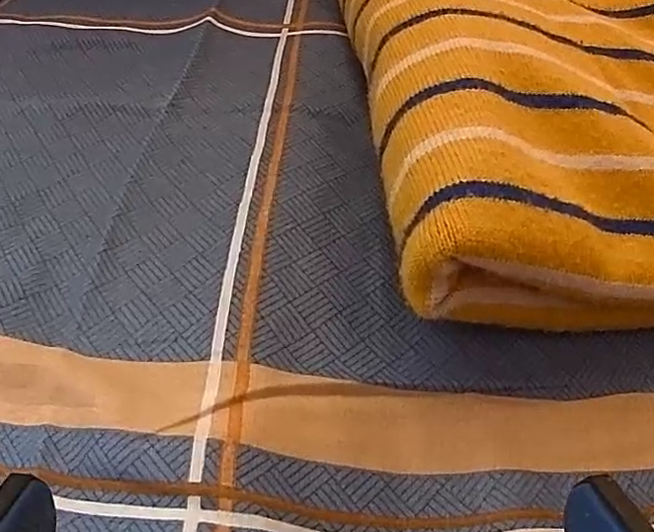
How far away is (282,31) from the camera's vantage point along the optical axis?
286mm

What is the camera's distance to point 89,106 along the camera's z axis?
0.23m

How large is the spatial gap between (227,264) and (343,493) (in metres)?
0.08

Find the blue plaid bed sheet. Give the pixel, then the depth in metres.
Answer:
[77,188], 0.201 metres

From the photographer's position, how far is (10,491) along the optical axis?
3.69 inches

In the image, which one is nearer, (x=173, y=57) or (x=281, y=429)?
(x=281, y=429)

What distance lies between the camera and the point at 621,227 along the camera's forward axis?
168mm

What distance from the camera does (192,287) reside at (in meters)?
0.18

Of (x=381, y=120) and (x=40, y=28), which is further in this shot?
(x=40, y=28)

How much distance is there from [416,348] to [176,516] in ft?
0.28

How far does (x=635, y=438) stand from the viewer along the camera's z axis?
0.16 m

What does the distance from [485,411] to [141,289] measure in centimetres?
10.6

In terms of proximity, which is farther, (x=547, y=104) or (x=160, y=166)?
(x=160, y=166)

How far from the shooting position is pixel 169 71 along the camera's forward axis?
0.26 meters

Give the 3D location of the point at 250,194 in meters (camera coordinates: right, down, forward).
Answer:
(-0.026, -0.025, 0.206)

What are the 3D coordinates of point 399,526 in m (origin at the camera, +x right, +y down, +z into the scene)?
(0.018, 0.063, 0.137)

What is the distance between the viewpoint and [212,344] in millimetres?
163

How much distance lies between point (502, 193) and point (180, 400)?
0.10m
